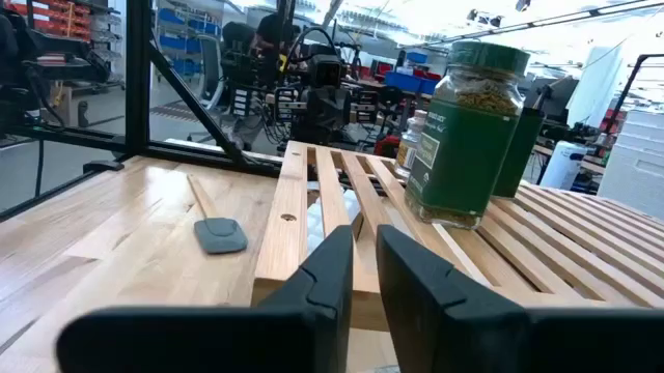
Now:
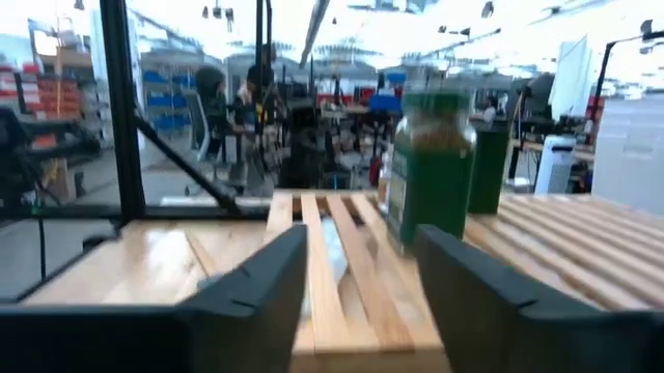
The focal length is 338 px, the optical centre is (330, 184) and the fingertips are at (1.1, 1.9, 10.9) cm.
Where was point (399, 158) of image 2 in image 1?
[435, 116]
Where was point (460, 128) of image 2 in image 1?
[507, 93]
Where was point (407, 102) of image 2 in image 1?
[456, 53]
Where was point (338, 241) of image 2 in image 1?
[354, 196]
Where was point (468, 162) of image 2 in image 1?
[509, 129]
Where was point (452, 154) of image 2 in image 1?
[496, 117]
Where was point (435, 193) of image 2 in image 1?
[469, 157]
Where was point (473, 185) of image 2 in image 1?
[504, 161]
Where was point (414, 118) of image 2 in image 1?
[461, 72]
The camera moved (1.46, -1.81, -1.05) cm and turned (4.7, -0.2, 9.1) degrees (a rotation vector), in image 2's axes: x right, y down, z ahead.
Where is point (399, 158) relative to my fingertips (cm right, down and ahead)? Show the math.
Match in image 1: (435, 116)
Lens distortion: small
With the camera's turn undone = (435, 116) rotated by (-4.7, 0.2, -9.1) degrees = (425, 129)
Disparity in y = 129 - 158 = -29 px
Pixels from centre = 129 - 184 = -55 px
Depth = (focal length * move down - pixels from centre * move ahead) / disparity = (338 * (-1.81) - (-55) * (-1.05)) / (-29) = (-611.78 - 57.75) / (-29) = -669.53 / (-29) = 23.1 cm
Right of the camera = (x - centre x) * depth / focal length = (399 - 330) * 23.1 / 338 = 4.7 cm
Down from the camera = (y - centre y) * depth / focal length = (158 - 184) * 23.1 / 338 = -1.8 cm
From the fingertips = (right, down, depth) - fingertips = (4.7, -1.8, 23.1) - (1.1, 1.9, 10.9) = (3.6, -3.7, 12.2) cm
Would closing now pinch that exact spot? no
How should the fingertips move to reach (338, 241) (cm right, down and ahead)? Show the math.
Match in image 1: (354, 196)
Lens distortion: small
With the camera's turn undone = (354, 196) rotated by (-4.7, 0.2, -9.1) degrees = (359, 220)
Disparity in x = 359 - 338 = 21 px
Pixels from centre = 359 - 330 = 29 px
Depth = (focal length * move right - pixels from centre * move ahead) / disparity = (338 * 1.46 - 29 * (-1.05)) / 21 = (493.48 - (-30.45)) / 21 = 523.93 / 21 = 24.9 cm
Right of the camera = (x - centre x) * depth / focal length = (338 - 330) * 24.9 / 338 = 0.6 cm
Down from the camera = (y - centre y) * depth / focal length = (241 - 184) * 24.9 / 338 = 4.2 cm
From the fingertips = (right, down, depth) - fingertips = (0.6, 4.2, 24.9) - (1.1, 1.9, 10.9) = (-0.5, 2.3, 14.0) cm
Would closing now pinch that exact spot? no
